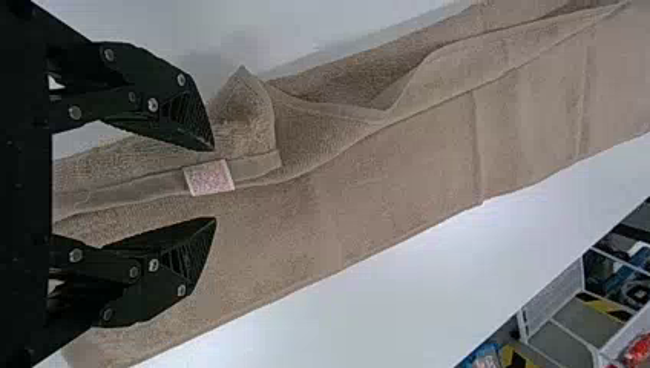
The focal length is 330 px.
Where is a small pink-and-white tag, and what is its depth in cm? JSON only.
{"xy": [209, 178], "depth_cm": 23.8}
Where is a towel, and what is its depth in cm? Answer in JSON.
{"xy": [371, 143], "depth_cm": 31.4}
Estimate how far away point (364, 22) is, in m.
0.29
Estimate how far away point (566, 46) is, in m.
0.39
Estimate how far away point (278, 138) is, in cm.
27.5
